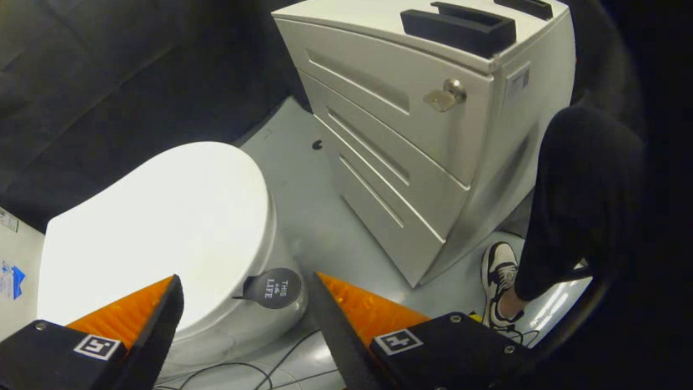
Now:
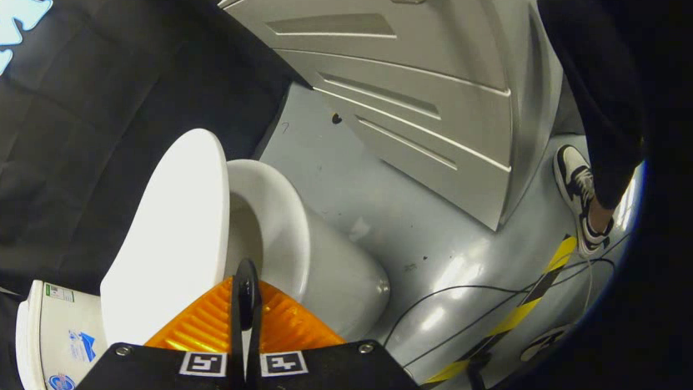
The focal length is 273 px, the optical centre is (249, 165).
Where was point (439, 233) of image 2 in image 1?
[363, 273]
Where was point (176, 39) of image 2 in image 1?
[210, 18]
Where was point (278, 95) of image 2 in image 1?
[273, 102]
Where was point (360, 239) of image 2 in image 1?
[295, 257]
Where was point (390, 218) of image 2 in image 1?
[325, 246]
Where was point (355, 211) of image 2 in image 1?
[299, 231]
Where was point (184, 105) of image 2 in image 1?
[186, 80]
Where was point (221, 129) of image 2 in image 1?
[208, 114]
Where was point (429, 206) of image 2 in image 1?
[363, 248]
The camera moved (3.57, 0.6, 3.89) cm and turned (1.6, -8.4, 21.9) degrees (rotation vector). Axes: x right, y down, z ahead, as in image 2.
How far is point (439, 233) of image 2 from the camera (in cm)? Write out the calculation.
Match in image 1: (363, 273)
Lens distortion: too large to triangulate
Estimated depth: about 50.0 cm
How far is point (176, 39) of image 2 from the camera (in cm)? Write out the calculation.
Match in image 1: (210, 18)
Lens distortion: too large to triangulate
Estimated depth: about 94.0 cm
